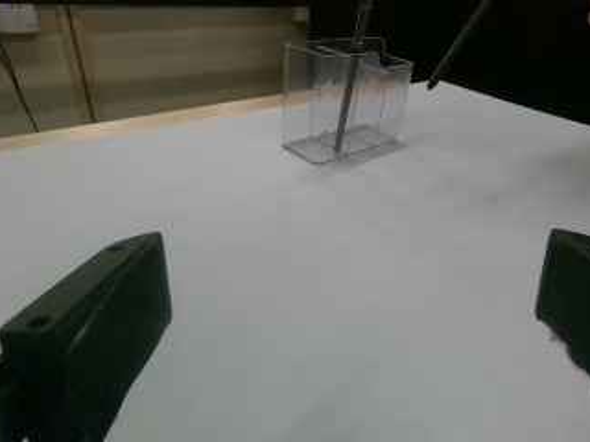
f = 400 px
The point at (312, 400) is it farther from camera than the organiser at (329, 129)?

No.

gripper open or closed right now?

The gripper is open, with its two jaws wide apart.

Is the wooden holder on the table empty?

It's clear plastic, not wooden, and has a dark stick-like item in it.

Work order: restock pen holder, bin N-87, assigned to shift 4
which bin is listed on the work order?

Bin N-87

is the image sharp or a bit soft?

A bit soft and grainy

